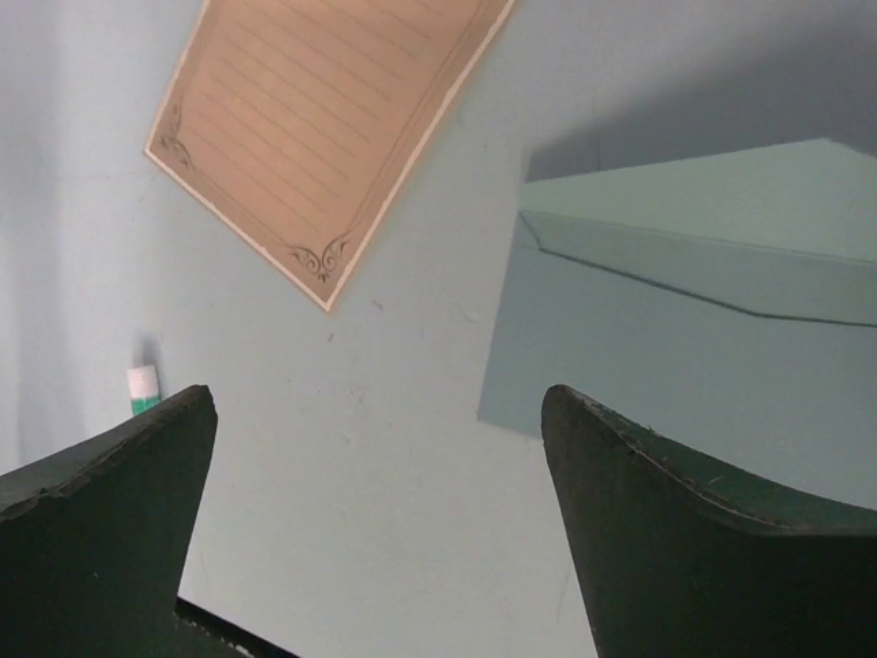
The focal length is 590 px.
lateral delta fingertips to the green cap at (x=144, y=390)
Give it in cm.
left 16.2
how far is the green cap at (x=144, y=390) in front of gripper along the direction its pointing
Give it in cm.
14.6
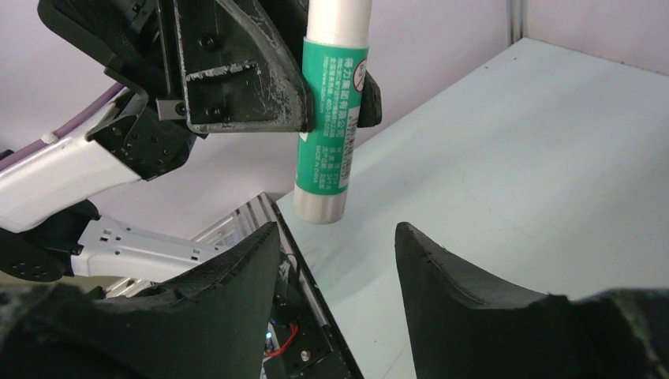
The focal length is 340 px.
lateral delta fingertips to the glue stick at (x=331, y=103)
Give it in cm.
left 0.1
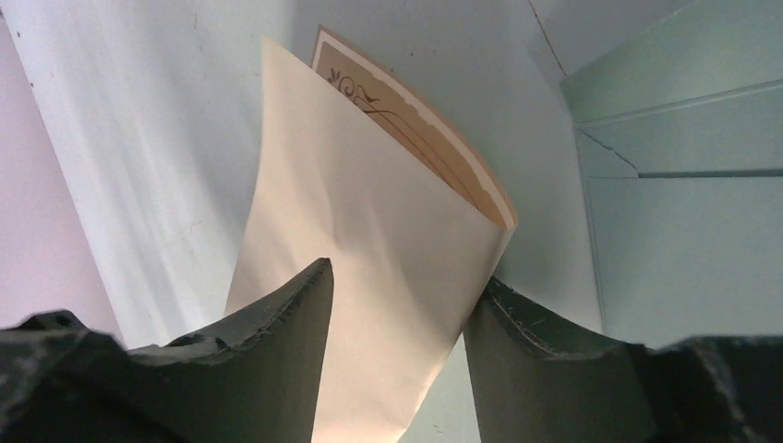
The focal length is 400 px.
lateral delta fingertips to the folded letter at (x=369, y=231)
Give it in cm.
left 0.8
